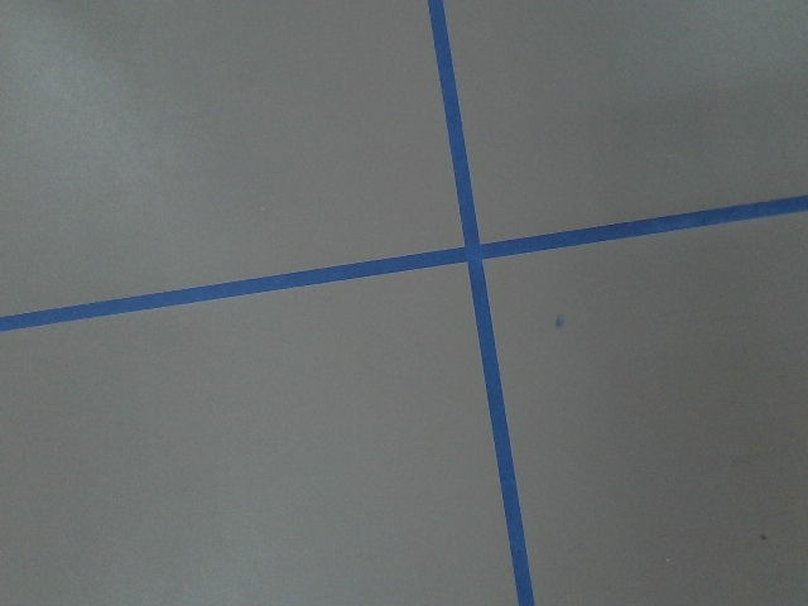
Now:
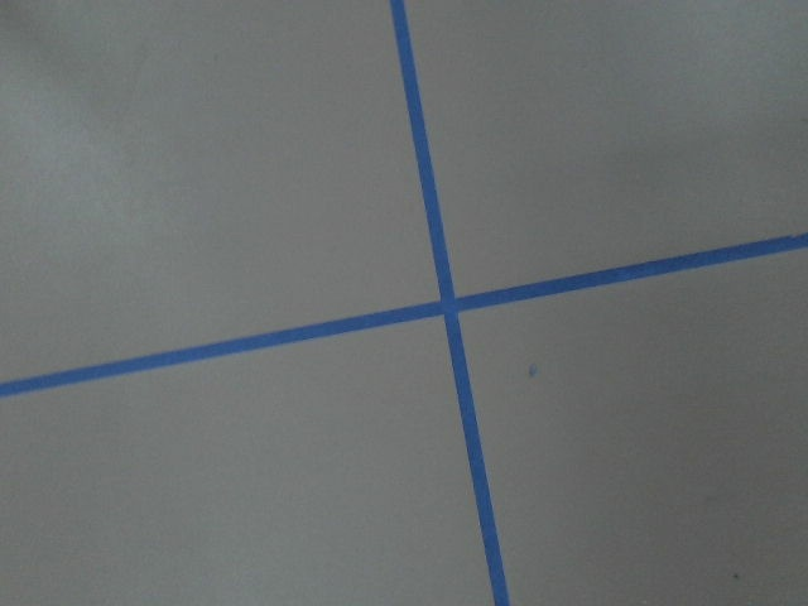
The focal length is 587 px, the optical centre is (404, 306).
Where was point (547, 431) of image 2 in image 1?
[572, 384]
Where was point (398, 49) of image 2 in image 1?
out of view
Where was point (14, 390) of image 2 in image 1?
[15, 331]
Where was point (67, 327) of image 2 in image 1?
[71, 266]
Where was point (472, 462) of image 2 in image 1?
[493, 415]
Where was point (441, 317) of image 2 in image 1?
[464, 264]
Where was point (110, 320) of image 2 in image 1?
[116, 259]
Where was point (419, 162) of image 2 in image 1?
[446, 99]
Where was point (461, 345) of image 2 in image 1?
[485, 293]
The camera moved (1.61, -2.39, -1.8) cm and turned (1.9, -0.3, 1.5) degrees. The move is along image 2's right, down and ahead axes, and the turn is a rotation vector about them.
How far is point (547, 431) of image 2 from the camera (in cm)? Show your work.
Match in image 1: (572, 384)
Lens distortion: small
With the camera's turn undone = (572, 384) rotated by (-1.9, 0.3, -1.5) degrees = (578, 400)
Parallax in x = 578 − 547 = 31 px
Pixels from centre = 578 − 404 = 174 px
Depth = (focal length × move right − pixels from centre × move ahead) ÷ parallax = (587 × 1.61 − 174 × (-1.8)) ÷ 31 = (945.07 − (-313.2)) ÷ 31 = 1258.27 ÷ 31 = 40.6 cm
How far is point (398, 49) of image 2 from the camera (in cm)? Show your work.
Match in image 1: out of view, so can't triangulate
Estimated depth ≈ 42.7 cm
